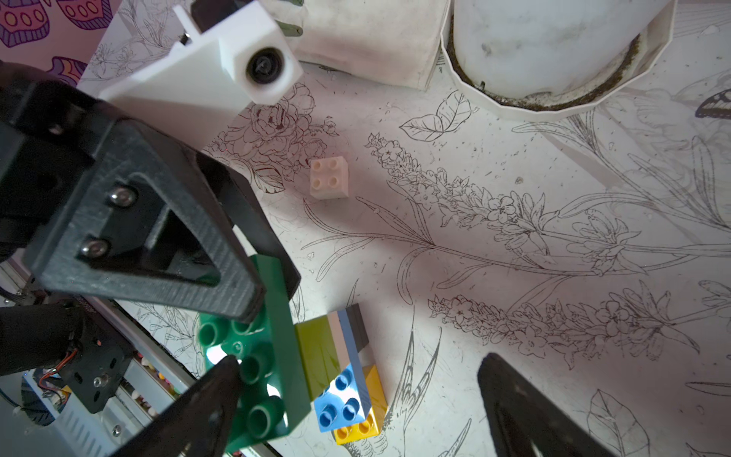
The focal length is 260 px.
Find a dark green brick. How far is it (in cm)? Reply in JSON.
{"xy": [273, 348], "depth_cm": 9.7}
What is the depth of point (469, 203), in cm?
22.0
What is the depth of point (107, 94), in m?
0.116
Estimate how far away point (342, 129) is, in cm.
26.4
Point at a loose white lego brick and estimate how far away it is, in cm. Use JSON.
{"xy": [329, 177], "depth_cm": 23.6}
